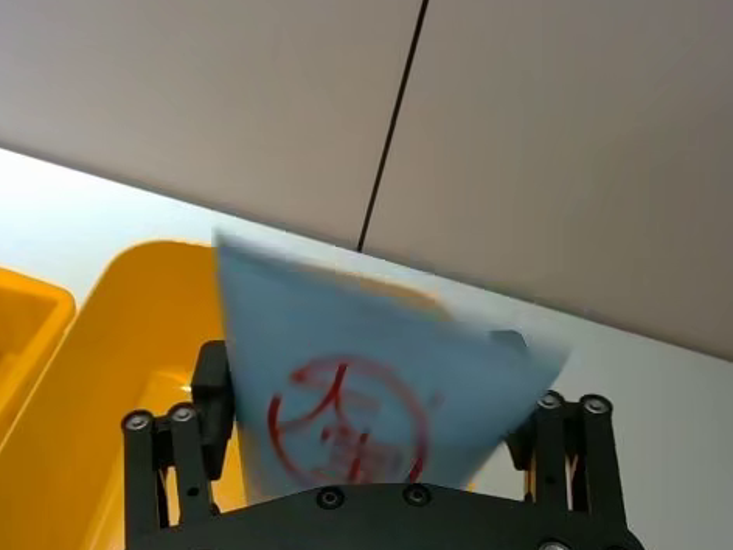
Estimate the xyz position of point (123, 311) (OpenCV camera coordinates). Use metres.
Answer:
(-0.140, 0.021, 0.344)

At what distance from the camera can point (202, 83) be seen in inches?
19.15

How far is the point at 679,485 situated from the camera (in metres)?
0.471

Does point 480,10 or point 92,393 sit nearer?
point 92,393

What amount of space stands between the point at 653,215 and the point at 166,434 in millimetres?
419

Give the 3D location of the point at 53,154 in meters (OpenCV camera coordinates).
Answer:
(-0.298, -0.115, 0.568)

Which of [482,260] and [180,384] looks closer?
[180,384]

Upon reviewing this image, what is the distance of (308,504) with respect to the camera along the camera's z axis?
0.392ft

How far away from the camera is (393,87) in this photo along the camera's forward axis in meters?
0.448

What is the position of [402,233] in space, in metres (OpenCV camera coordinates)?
(0.032, -0.037, 0.557)

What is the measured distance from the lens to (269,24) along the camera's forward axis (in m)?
0.438

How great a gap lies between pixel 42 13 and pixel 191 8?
13.2 centimetres

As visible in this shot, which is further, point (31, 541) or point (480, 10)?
point (480, 10)

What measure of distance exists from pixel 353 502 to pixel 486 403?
4.9 centimetres

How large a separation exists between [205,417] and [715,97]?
1.224ft

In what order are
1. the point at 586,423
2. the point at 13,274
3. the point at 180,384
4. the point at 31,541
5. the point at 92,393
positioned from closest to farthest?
the point at 586,423 < the point at 31,541 < the point at 92,393 < the point at 13,274 < the point at 180,384

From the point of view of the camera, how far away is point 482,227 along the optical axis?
52.9 centimetres

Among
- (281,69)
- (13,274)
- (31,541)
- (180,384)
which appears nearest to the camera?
(31,541)

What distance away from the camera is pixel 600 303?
56.9 centimetres

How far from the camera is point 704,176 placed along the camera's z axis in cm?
43.0

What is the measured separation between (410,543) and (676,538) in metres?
0.413

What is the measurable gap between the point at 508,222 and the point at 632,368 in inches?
6.95

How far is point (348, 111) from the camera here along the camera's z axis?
0.473 meters
